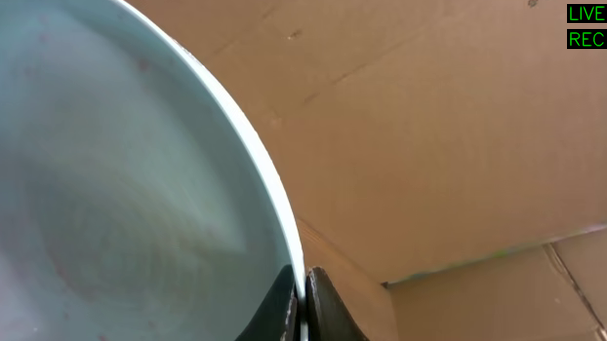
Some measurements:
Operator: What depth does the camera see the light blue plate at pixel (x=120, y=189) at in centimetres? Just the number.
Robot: 11.3
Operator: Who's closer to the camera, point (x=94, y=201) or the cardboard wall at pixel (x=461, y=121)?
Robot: point (x=94, y=201)
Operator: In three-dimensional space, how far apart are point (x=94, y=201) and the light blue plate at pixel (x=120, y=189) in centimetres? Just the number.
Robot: 1.5
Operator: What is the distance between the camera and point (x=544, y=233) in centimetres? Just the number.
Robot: 82.1
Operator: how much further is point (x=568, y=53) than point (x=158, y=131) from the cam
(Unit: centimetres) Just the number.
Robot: 37.9
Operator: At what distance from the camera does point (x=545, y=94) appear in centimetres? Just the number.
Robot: 53.2
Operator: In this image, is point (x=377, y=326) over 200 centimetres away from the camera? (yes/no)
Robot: No
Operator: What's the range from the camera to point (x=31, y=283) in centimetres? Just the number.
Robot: 13.6
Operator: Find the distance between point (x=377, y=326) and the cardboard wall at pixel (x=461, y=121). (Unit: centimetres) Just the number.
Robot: 51.9
